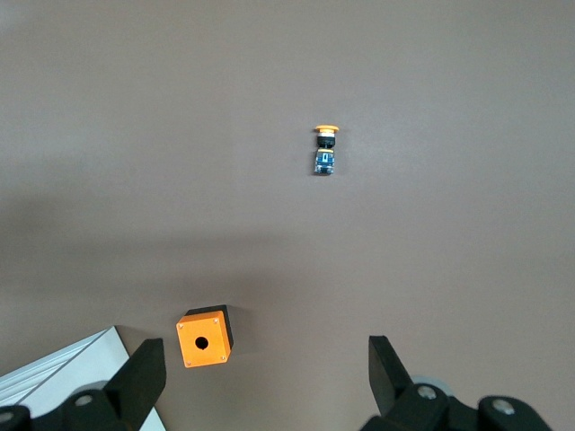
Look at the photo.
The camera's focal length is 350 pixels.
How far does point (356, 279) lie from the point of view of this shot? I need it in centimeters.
61.6
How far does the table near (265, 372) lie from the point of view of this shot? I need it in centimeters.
63.8
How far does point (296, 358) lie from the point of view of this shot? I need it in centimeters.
63.4
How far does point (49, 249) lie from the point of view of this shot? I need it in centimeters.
62.0
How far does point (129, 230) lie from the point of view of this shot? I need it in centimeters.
61.5
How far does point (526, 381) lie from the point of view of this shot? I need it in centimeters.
62.9
